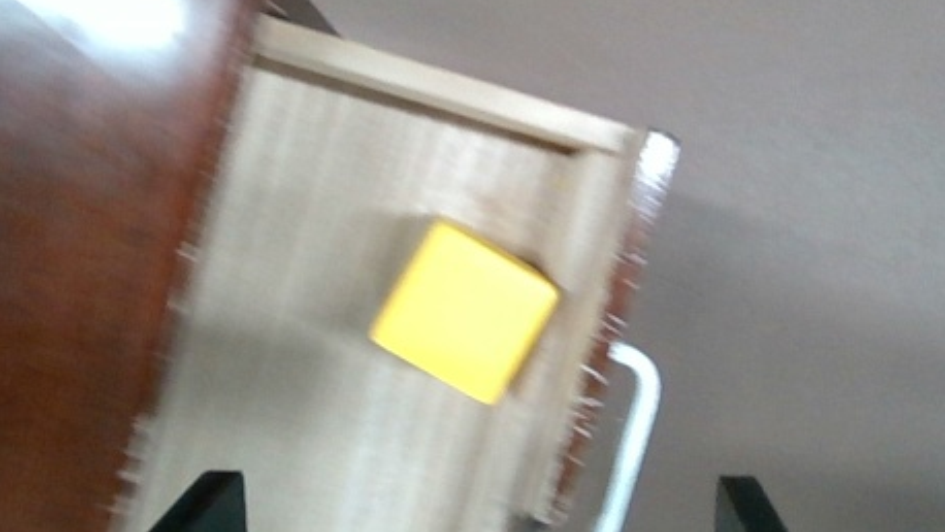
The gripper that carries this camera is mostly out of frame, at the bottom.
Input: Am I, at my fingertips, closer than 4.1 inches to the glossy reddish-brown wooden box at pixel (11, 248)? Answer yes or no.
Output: No.
